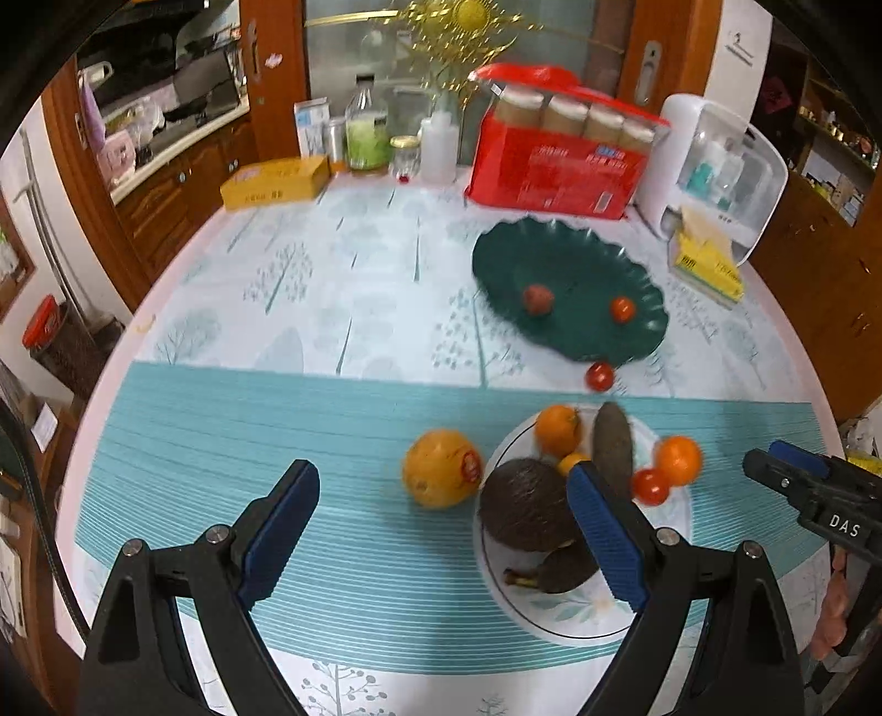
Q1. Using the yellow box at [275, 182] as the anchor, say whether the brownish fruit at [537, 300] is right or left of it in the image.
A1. right

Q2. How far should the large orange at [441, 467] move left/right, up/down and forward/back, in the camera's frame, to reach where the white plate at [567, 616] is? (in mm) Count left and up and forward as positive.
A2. -90, -117, -12

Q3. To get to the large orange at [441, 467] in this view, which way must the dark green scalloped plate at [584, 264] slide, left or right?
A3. left

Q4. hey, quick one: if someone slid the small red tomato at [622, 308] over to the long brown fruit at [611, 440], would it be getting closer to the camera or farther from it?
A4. closer

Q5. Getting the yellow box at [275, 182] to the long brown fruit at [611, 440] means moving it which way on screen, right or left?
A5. right

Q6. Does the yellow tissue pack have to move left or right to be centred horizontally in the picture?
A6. left

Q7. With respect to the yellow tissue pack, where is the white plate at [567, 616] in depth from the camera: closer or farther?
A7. closer

